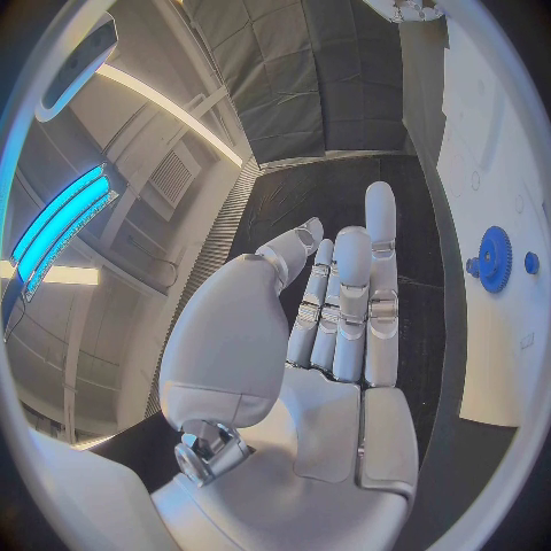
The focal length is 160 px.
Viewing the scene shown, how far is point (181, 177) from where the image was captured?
1.58 metres

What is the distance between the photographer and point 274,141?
3.750ft

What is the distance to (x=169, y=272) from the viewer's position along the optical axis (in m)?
1.46

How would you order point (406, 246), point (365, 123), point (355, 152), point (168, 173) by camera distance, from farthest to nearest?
point (168, 173) → point (355, 152) → point (365, 123) → point (406, 246)

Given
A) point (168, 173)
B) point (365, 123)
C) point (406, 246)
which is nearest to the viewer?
point (406, 246)

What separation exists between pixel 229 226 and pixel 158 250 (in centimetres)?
104.2

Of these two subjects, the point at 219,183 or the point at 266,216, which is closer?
the point at 266,216

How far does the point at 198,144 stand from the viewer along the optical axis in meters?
1.65

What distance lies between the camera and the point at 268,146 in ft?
3.90

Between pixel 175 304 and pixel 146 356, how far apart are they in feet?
1.98

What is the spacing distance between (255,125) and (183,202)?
1214 millimetres

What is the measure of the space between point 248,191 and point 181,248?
0.93 m

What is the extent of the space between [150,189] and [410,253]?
233.8 centimetres

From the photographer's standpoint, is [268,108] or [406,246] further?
[268,108]

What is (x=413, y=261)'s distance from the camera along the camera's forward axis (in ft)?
2.04

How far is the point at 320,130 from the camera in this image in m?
0.99

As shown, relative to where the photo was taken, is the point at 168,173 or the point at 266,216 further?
the point at 168,173

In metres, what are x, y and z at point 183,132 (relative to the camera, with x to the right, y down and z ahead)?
(-0.990, -1.204, 1.168)

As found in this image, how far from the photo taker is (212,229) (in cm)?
134.8

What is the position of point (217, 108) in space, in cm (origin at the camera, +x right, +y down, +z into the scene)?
(-95.3, -212.2, 178.0)

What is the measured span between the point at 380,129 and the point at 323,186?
629 mm

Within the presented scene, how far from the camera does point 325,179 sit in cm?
101.7

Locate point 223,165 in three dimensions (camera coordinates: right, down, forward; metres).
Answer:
(-0.784, -1.271, 1.922)
